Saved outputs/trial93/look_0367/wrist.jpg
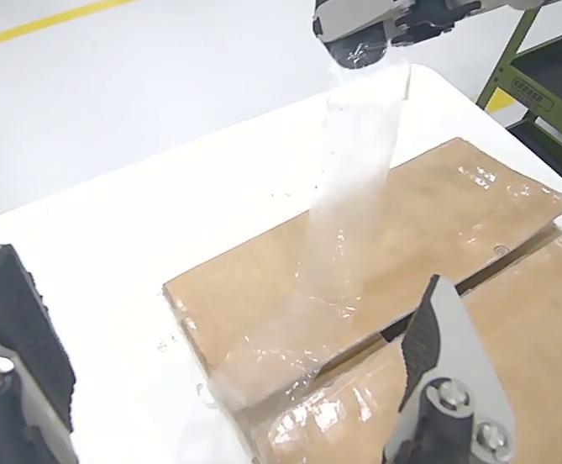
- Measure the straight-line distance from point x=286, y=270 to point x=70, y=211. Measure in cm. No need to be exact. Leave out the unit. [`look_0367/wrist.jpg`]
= 36
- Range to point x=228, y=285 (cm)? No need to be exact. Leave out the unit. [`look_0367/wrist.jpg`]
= 30
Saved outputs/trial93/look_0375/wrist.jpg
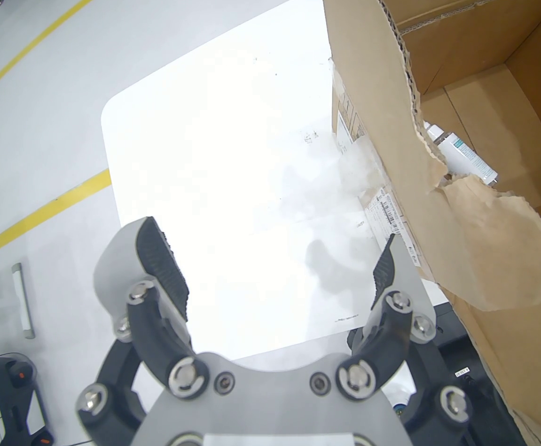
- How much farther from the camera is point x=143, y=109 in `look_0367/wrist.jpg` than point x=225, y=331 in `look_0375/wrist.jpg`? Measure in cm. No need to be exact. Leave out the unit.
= 116
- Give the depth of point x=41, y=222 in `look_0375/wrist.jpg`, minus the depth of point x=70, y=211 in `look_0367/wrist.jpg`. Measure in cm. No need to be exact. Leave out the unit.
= 79
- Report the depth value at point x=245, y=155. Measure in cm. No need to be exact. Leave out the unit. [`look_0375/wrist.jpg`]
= 40
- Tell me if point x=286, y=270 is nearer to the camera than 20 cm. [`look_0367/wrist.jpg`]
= Nope.
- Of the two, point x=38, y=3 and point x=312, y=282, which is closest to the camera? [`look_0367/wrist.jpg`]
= point x=312, y=282
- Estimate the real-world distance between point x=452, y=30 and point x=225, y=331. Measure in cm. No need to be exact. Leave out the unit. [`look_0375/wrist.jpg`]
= 51
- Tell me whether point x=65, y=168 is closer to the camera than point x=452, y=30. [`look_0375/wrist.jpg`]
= Nope.
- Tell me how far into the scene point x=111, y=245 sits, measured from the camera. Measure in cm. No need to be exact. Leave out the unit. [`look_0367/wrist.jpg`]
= 50
